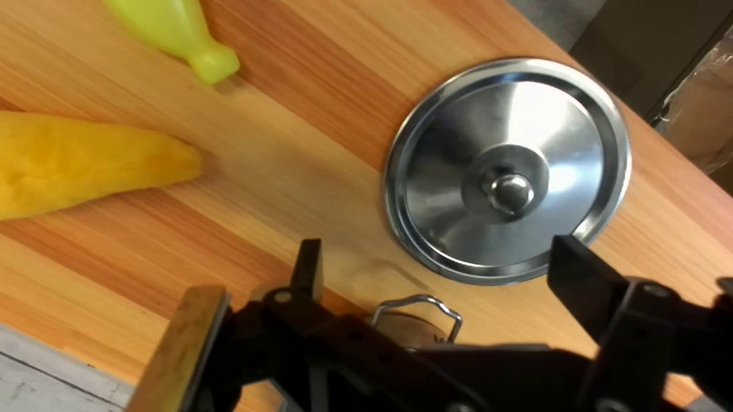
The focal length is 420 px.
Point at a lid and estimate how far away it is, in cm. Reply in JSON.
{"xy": [447, 206], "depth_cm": 18.2}
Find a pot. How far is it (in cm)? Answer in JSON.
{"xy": [404, 328], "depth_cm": 19.8}
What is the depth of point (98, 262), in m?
0.195
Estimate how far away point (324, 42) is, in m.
0.158
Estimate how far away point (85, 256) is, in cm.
19.4
